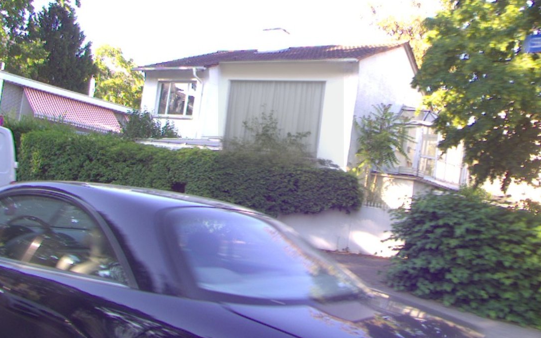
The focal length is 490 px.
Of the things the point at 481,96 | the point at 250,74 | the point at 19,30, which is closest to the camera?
the point at 481,96

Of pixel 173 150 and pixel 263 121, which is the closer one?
pixel 173 150

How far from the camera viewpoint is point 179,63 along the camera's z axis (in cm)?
2308

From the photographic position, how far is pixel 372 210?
15443mm

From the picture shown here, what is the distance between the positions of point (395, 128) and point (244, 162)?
21.8 feet

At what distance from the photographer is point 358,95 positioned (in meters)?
17.5

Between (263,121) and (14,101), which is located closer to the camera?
(263,121)

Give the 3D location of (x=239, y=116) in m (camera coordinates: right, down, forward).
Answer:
(-1.24, -2.07, 20.74)

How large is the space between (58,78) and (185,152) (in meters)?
36.1

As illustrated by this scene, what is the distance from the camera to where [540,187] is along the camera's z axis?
9.01 metres

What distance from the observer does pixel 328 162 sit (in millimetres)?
15643

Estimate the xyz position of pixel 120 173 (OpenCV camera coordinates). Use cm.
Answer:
(-467, 14, 1582)

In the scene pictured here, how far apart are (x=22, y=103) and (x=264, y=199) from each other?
82.3 feet

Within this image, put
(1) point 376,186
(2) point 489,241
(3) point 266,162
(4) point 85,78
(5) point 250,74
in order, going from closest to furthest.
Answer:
(2) point 489,241, (3) point 266,162, (1) point 376,186, (5) point 250,74, (4) point 85,78

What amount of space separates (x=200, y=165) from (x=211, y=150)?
155cm

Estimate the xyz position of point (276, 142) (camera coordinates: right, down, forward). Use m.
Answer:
(0.25, -0.98, 19.15)

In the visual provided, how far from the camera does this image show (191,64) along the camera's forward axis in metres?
21.2

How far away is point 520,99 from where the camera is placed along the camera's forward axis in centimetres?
759

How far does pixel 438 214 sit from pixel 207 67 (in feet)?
43.1

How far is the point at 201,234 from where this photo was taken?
328cm

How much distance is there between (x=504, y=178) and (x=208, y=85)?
11.9m

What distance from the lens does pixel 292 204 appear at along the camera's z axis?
46.5 feet

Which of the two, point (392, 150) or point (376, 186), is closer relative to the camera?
point (392, 150)
